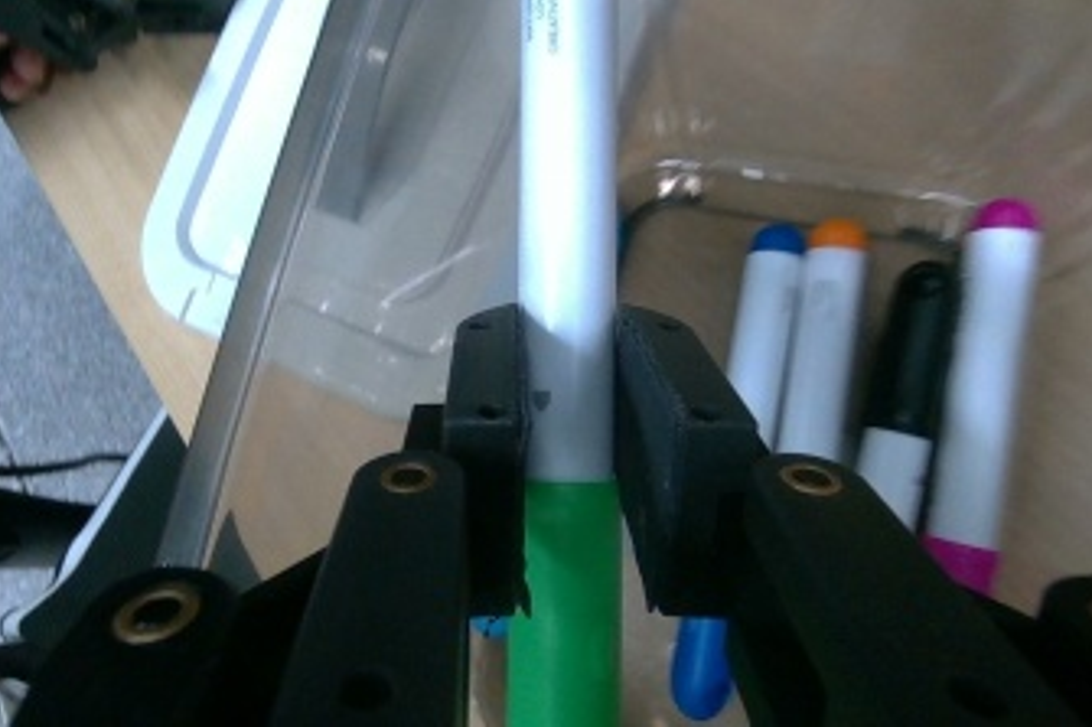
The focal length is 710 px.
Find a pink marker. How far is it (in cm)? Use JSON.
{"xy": [999, 259], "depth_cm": 18.1}
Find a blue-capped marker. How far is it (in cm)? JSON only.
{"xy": [702, 682], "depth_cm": 18.7}
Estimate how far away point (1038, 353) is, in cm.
19.0
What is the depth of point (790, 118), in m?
0.222
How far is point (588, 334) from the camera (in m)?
0.098
